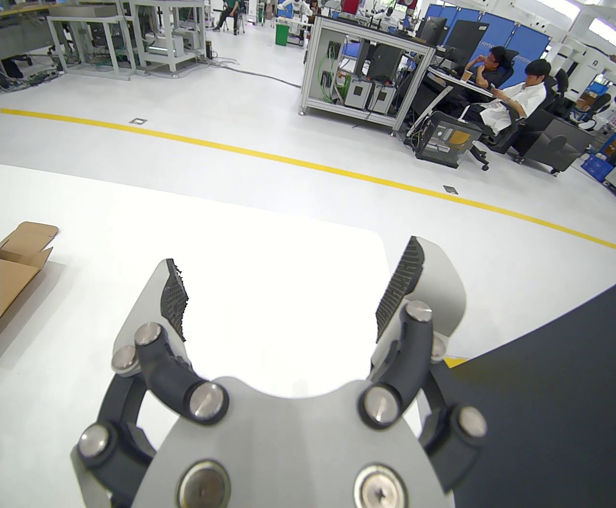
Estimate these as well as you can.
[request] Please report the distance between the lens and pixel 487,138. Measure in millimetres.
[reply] Roughly 2414 mm.
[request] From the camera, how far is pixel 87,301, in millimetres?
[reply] I'd estimate 305 mm.
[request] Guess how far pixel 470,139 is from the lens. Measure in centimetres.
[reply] Its depth is about 223.4 cm.
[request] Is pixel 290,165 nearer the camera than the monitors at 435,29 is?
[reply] yes
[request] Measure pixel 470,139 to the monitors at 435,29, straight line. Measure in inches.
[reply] About 53.3 in apart.
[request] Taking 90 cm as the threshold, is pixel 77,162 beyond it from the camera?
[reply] yes
